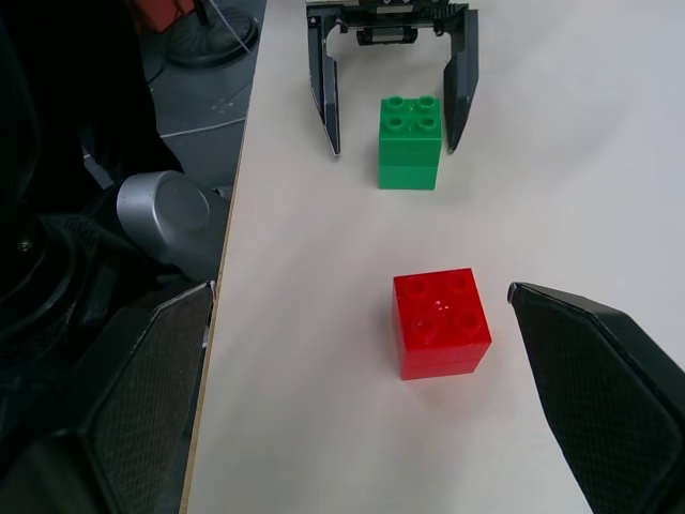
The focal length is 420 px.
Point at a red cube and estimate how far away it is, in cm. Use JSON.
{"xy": [440, 321], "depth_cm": 14.7}
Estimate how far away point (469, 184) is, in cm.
23.2
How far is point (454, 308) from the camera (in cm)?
14.8
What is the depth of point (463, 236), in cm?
21.4
